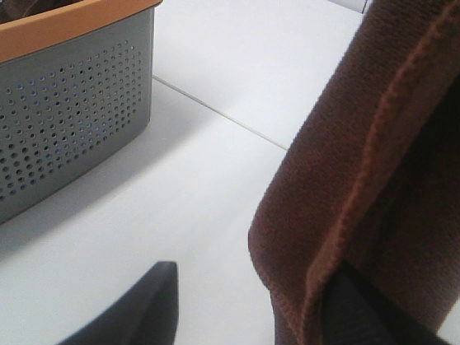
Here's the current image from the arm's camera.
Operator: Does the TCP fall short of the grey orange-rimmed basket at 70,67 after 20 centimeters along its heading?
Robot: Yes
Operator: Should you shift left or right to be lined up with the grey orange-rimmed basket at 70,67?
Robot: Left
